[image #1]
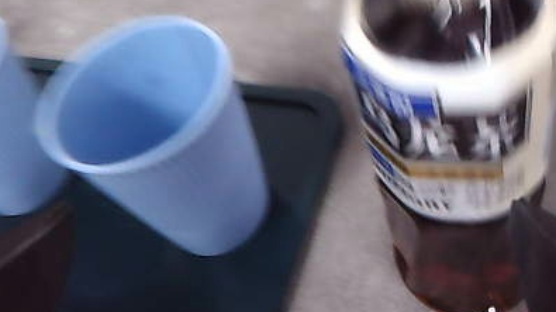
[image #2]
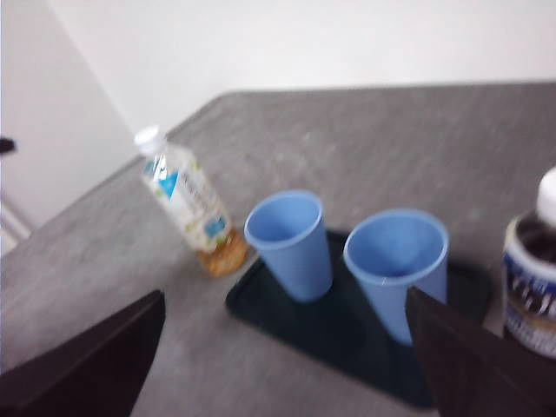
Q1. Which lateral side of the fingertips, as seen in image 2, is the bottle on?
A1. left

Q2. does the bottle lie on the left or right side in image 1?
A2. right

